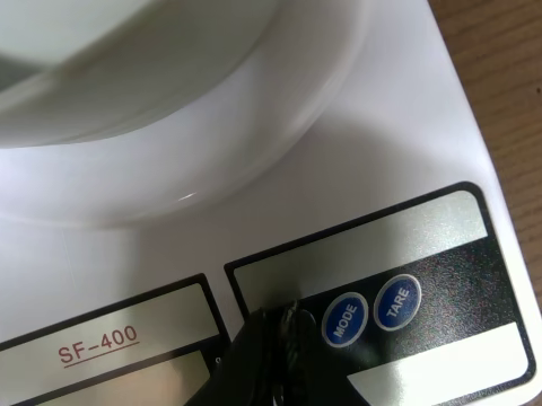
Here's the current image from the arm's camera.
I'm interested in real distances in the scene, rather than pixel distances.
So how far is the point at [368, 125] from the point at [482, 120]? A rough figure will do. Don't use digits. four centimetres
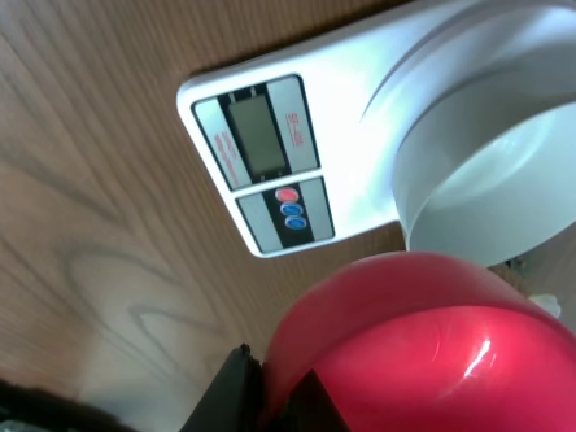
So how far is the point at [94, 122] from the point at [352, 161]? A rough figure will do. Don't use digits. fourteen centimetres
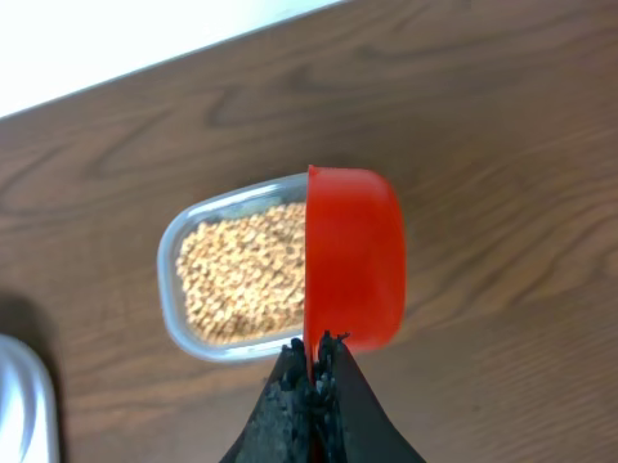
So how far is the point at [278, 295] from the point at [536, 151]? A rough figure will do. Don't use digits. twenty-seven centimetres
